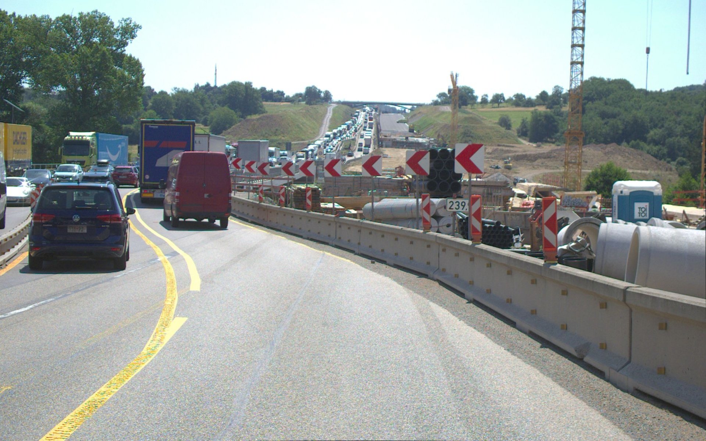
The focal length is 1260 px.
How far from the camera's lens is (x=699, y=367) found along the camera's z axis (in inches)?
342

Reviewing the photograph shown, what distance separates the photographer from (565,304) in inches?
499

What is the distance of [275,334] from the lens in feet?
44.8

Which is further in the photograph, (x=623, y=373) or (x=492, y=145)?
(x=492, y=145)

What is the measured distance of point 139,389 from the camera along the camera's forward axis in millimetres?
9781

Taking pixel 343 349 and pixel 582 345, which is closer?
pixel 582 345

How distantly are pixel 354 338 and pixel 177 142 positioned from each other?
4753 cm

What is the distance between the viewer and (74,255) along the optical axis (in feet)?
72.9

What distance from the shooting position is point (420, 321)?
1525 centimetres

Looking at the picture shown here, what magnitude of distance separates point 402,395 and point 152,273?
13750mm

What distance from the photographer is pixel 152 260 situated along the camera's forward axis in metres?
26.1

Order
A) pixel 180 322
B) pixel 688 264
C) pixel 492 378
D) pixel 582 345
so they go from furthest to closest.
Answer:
pixel 688 264 → pixel 180 322 → pixel 582 345 → pixel 492 378

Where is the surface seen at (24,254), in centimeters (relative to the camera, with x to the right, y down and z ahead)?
(-697, 82, 2697)

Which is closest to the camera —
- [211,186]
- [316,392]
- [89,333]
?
[316,392]

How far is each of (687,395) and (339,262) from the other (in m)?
18.4

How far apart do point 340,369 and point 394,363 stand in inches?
28.7

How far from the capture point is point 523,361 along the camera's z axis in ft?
38.7

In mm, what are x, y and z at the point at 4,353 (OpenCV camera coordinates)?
(-3236, 1277, 11781)

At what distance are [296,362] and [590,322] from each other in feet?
8.95

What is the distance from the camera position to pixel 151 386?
32.7 feet

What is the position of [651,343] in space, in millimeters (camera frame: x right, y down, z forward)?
(2310, 968, 9673)

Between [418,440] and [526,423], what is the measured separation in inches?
39.8

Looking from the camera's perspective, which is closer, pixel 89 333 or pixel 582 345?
pixel 582 345
